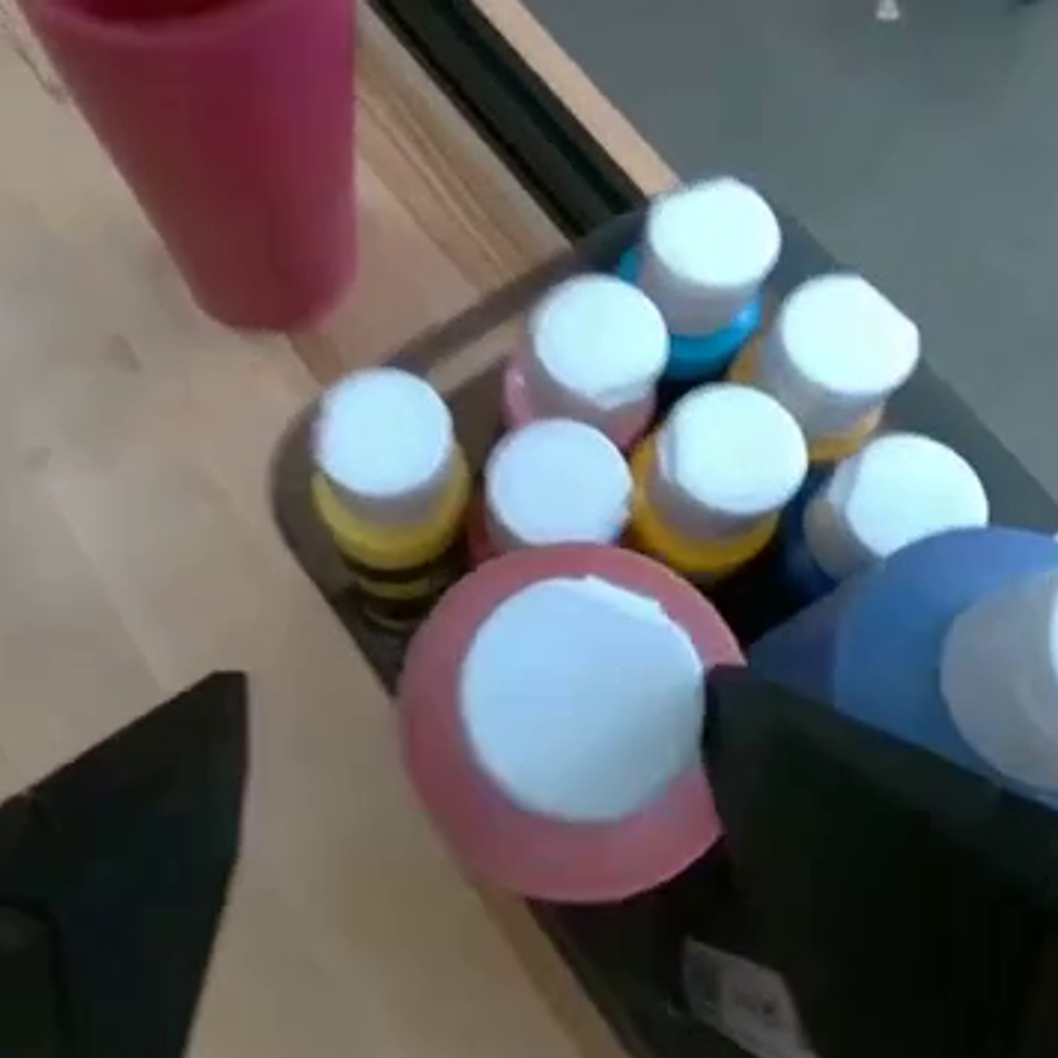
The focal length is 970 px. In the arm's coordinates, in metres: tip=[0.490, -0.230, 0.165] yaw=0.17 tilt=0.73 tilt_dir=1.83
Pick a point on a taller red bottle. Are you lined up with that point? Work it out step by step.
Taller red bottle: at (576, 716)
Going straight down, the gripper lands at: (495, 706)
Gap right in the image ≈ 0.009 m
Gap up in the image ≈ -0.002 m
Image right, in the arm's axes = (cos(yaw), sin(yaw)) = (cos(0.17), sin(0.17)) = (0.986, 0.169)
Image up, in the arm's axes = (-sin(yaw), cos(yaw)) = (-0.169, 0.986)
Move = gap right · image right + gap up · image up = 0.009 · (0.986, 0.169) + (-0.002) · (-0.169, 0.986) = (0.009, 0.000) m
New position = tip + move = (0.490, -0.230) + (0.009, 0.000) = (0.499, -0.230) m
Length of the move = √(0.009² + 0.000²) = 0.009 m
Lined up (within 0.02 m)? 0.009 < 0.02, so yes
